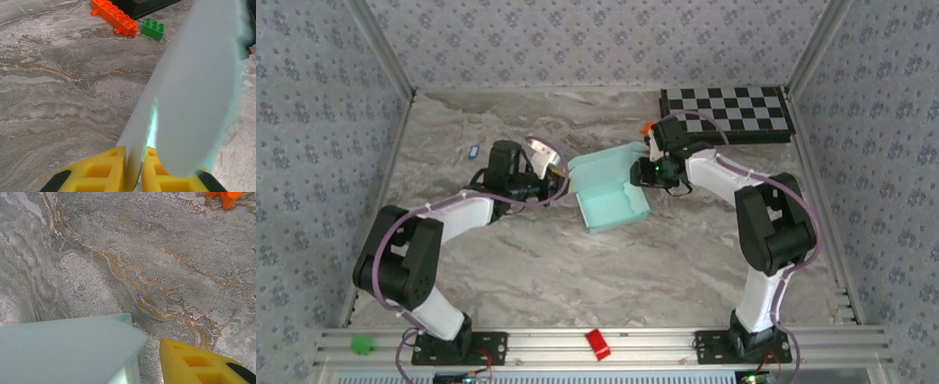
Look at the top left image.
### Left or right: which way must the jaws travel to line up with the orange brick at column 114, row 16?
left

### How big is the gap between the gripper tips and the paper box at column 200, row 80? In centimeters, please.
6.0

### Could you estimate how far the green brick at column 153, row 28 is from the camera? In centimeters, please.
32.8

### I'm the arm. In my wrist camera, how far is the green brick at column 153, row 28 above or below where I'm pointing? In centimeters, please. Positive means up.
5.8

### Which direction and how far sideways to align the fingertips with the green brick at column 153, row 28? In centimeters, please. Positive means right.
4.4

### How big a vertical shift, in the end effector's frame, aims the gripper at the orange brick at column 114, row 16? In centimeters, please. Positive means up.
8.1

